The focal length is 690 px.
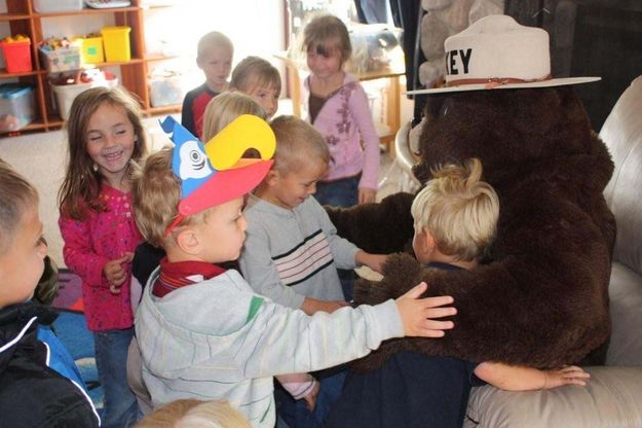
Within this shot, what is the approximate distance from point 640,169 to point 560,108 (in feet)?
1.17

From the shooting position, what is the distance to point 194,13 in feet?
19.4

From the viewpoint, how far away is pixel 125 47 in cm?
555

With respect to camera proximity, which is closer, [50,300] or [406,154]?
[50,300]

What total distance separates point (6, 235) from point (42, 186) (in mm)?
3559

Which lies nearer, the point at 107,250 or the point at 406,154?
the point at 107,250

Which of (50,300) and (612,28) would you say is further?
(612,28)

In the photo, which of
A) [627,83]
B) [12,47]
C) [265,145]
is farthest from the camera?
[12,47]

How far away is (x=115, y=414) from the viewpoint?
199cm

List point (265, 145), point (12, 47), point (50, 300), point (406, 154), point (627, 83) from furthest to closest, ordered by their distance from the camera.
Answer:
point (12, 47), point (406, 154), point (627, 83), point (50, 300), point (265, 145)

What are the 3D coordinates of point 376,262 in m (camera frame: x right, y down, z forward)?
(0.14, 0.13, 1.79)

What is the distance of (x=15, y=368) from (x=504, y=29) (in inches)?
45.5

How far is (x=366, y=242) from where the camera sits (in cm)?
193

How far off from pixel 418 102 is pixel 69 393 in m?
2.66

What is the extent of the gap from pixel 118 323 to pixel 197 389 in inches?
29.9

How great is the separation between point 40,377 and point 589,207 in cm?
107

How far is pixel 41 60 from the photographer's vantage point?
536cm

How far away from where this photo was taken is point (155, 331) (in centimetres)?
123

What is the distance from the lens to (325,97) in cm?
269

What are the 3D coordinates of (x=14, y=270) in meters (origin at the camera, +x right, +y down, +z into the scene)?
(-0.47, 0.09, 1.06)

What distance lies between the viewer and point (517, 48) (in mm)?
1461

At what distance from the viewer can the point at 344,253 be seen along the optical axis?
1.83 meters

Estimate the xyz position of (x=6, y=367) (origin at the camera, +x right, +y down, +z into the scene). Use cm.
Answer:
(-45, 22, 100)
